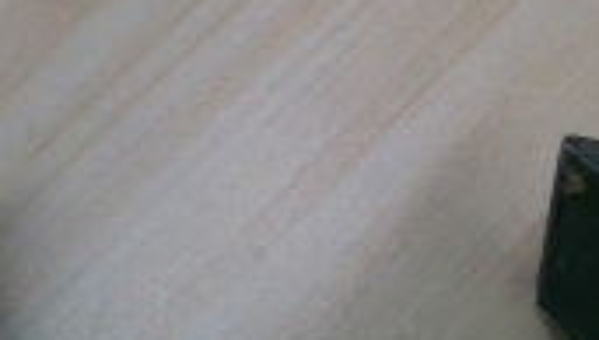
the point at x=478, y=89 camera range (inches) ... 5.0
the point at x=432, y=43 vs the point at x=127, y=229 nearer camera ... point at x=127, y=229
depth at the point at x=113, y=78 (inches) ... 4.7
the point at x=127, y=229–the point at x=460, y=120 distance (inches) ... 2.1
distance the point at x=432, y=43 to the point at x=169, y=198 (inches) ... 2.0
the point at x=22, y=15 ↔ the point at x=478, y=89 distance (inches) ... 3.0
